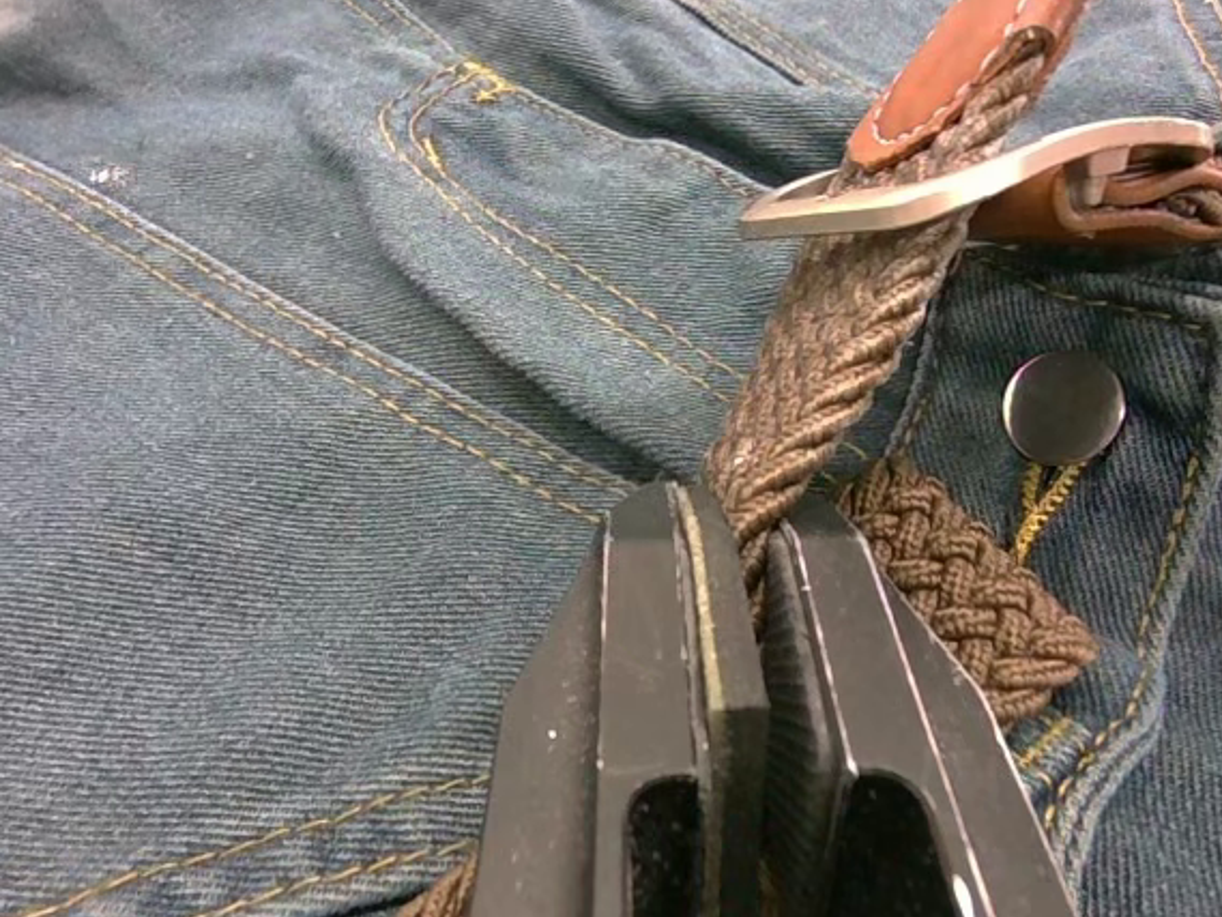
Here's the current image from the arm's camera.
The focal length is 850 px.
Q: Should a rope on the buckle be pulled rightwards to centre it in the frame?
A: no
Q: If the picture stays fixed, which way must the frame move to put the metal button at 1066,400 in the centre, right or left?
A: right
